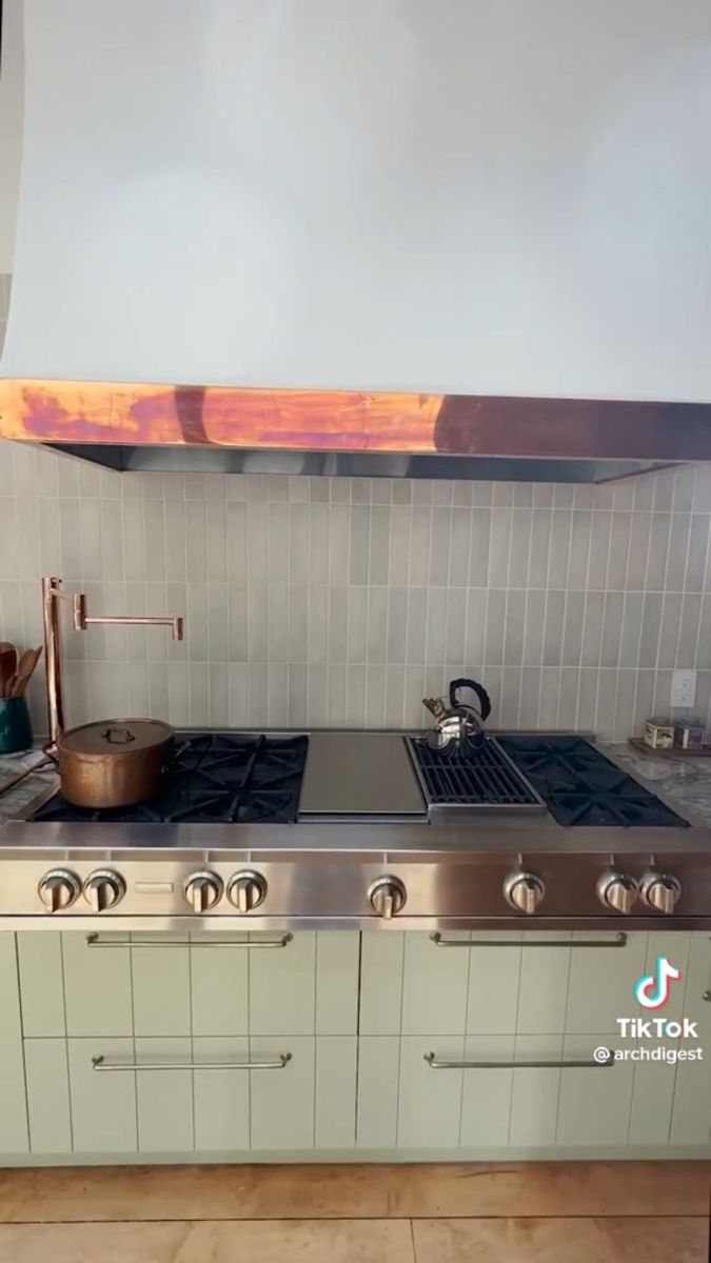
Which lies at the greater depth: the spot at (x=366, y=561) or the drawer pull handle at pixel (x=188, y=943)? spot at (x=366, y=561)
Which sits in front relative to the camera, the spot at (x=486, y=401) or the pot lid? spot at (x=486, y=401)
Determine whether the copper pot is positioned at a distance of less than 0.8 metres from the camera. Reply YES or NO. NO
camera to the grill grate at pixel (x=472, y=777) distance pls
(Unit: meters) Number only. 1.95
